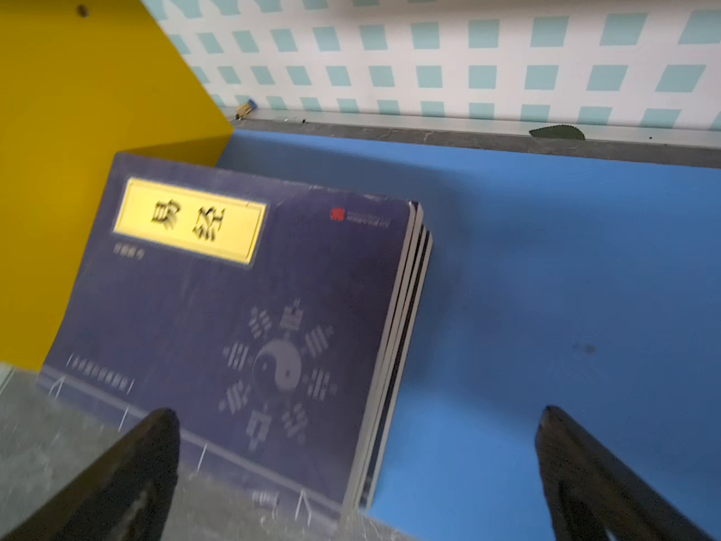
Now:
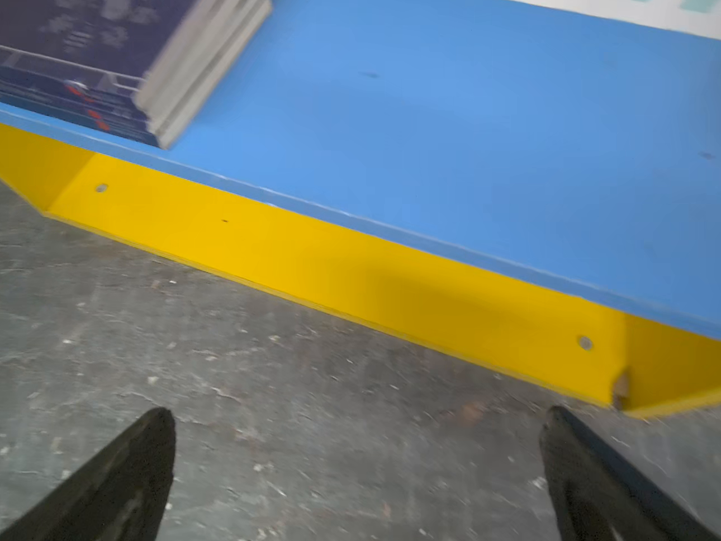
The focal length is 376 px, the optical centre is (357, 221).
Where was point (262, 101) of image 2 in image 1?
[453, 424]
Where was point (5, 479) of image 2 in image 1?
out of view
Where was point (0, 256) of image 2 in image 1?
hidden
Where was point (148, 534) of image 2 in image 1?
on the gripper
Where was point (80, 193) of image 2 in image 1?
hidden
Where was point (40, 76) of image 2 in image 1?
[229, 478]
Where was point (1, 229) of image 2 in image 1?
hidden
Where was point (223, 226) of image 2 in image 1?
hidden
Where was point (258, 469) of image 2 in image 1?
out of view
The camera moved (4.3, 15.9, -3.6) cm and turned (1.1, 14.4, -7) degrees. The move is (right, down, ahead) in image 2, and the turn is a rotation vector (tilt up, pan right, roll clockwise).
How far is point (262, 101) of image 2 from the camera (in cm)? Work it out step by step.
Same point in image 1: (453, 424)
Lens distortion: small, but non-square pixels can throw off triangulation
Depth ≈ 21.4 cm
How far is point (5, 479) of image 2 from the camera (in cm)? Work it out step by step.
Same point in image 1: out of view, so can't triangulate
Depth ≈ 24.0 cm
